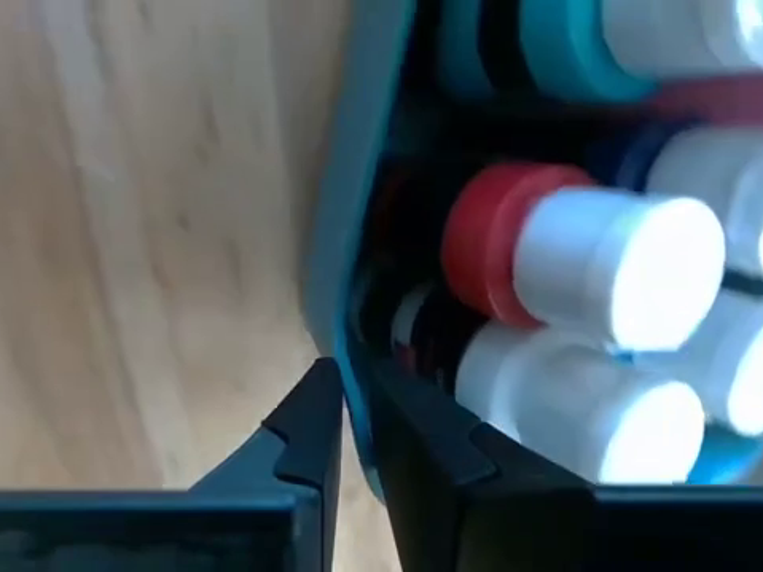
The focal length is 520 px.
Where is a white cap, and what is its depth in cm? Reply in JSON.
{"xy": [618, 252], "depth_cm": 8.7}
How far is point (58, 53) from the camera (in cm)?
12.3
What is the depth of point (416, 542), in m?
0.074
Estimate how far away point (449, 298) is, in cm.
11.9
